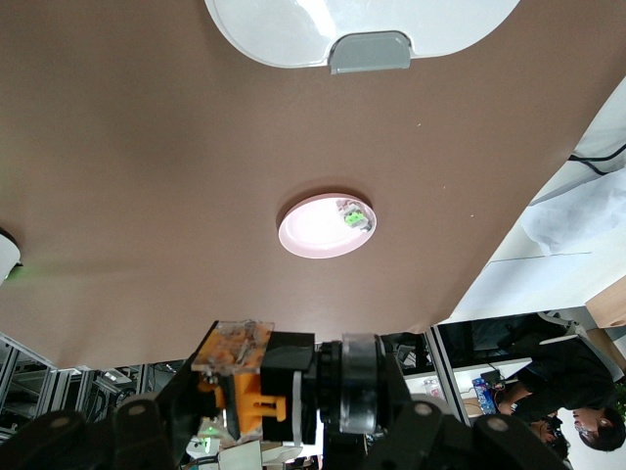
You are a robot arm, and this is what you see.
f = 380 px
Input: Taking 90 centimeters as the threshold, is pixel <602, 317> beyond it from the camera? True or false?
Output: True.
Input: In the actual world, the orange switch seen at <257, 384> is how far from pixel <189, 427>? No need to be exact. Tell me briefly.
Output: The estimated distance from pixel <189, 427> to the orange switch seen at <257, 384> is 3 centimeters.
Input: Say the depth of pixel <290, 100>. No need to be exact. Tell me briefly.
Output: From the lens, pixel <290, 100> is about 49 centimeters away.
